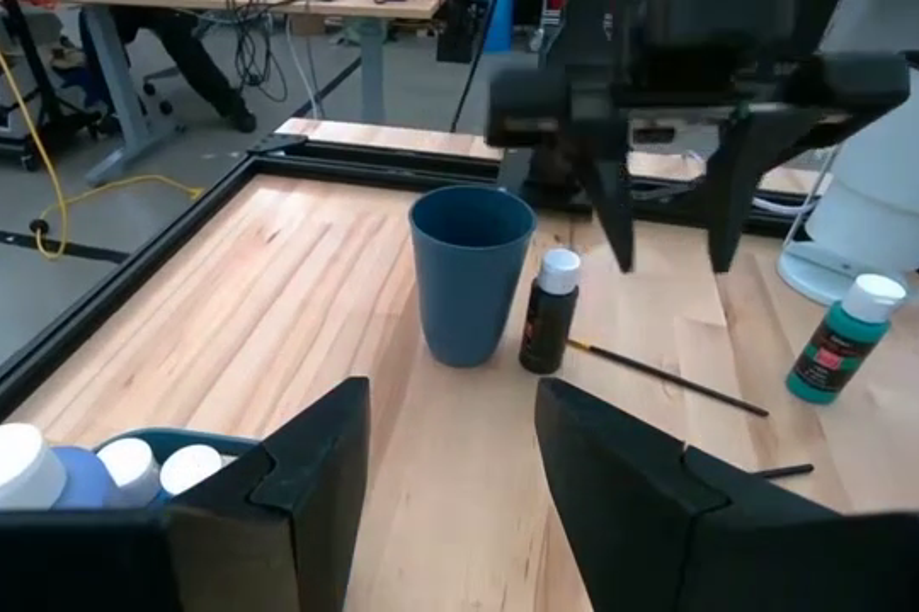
> A person stands across from the camera looking straight at it. To that person, is the teal paint bottle near (853, 328) on the left or right side of the dark blue round cup?
left
> From the camera's view, which side of the gripper, right or left, is the same side the dark paint bottle near (555, 289) is on?
right
> Plotting raw top-origin pixel (x, y) centers on a standard y-up chart, which point sits nearer the chart's top, the dark blue round cup or the teal paint bottle near (853, 328)?
the teal paint bottle
> If this photo is mirrored horizontally, which side of the teal paint bottle near (853, 328) will the dark blue round cup be on, right or left?
right
> With y pointing up, when moving the mouse from the dark blue round cup to the teal paint bottle near (853, 328), is the vertical offset positive or negative?
negative
> Would it be wrong to say the gripper is to the right of the dark paint bottle near (555, 289) in the wrist camera image?
yes
